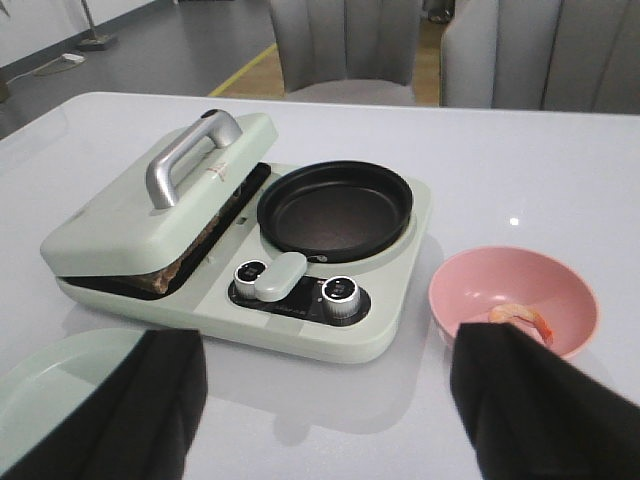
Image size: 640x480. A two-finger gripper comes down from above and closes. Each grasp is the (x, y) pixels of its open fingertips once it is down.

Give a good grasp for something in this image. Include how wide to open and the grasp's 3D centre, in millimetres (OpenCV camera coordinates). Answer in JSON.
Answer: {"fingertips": [[340, 272], [342, 334]], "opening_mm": 72, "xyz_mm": [21, 63, 423]}

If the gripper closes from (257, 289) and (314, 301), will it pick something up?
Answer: Yes

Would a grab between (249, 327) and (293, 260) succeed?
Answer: Yes

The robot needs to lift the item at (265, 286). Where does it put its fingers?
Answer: [[245, 324], [319, 266]]

